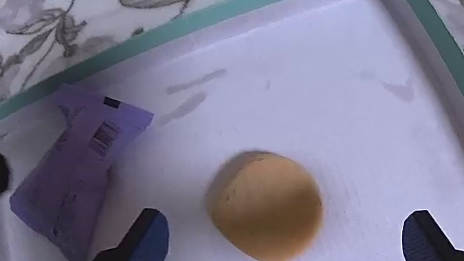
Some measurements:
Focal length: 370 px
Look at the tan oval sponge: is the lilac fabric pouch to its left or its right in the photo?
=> left
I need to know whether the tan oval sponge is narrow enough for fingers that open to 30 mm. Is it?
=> nope
